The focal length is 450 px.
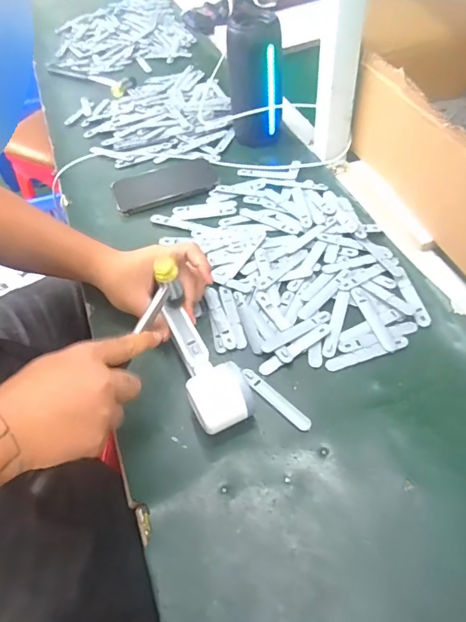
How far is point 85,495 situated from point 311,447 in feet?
0.827

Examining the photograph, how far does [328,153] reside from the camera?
71.2 cm

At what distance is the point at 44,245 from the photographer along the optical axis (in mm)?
550

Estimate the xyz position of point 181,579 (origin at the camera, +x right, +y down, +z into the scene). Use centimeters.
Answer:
(-4.4, 22.8, 38.5)

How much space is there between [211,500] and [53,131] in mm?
747

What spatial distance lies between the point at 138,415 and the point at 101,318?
0.507 ft

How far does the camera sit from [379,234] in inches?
24.01

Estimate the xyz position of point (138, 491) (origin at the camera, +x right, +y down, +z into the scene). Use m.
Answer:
(-0.090, 0.172, 0.433)

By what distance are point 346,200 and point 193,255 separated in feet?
0.913

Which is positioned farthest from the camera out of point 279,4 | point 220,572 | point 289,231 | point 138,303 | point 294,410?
point 279,4

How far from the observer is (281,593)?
373 mm

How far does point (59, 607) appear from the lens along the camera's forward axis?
17.78 inches

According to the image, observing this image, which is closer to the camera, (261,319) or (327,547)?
(327,547)

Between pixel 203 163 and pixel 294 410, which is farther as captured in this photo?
pixel 203 163

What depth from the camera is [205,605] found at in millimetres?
374

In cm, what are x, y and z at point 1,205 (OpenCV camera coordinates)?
(-27.3, -12.5, 53.5)

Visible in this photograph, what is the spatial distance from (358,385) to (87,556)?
338mm

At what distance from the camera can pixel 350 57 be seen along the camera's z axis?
0.610m

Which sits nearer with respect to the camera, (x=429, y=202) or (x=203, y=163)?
(x=429, y=202)

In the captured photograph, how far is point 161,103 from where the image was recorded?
2.841 feet

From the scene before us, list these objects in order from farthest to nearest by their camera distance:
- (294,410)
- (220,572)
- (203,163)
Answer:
1. (203,163)
2. (294,410)
3. (220,572)

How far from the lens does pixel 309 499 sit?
416 millimetres

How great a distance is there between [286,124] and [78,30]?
75.2 centimetres
